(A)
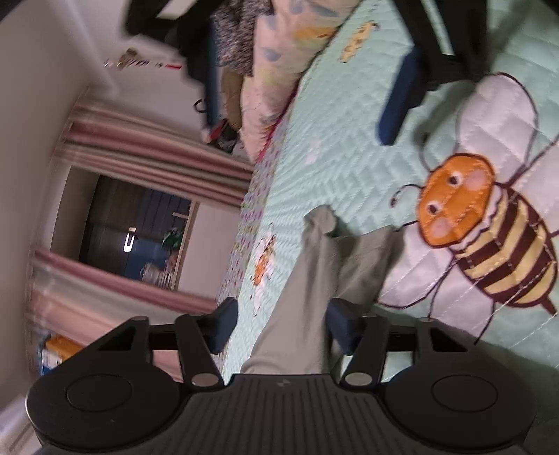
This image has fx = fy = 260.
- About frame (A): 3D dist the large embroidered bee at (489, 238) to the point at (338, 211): 14.3 centimetres
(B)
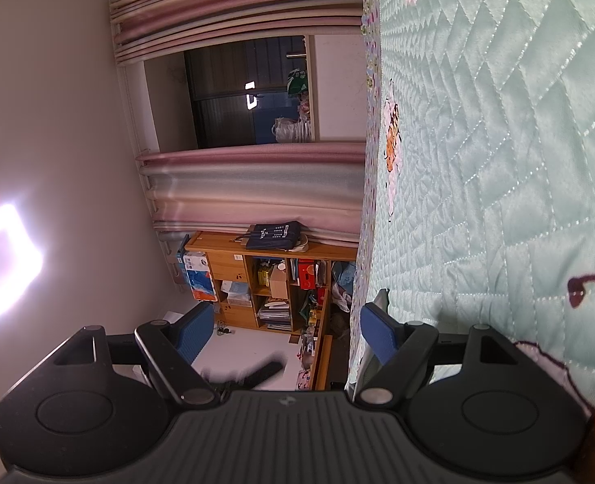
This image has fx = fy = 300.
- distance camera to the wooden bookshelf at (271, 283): 253.0 centimetres
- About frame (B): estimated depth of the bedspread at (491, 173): 10.1 centimetres
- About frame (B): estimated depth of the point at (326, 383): 189.6 centimetres
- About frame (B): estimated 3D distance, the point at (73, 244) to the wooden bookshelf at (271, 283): 162.5 centimetres
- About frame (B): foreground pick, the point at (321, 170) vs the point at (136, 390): the point at (136, 390)
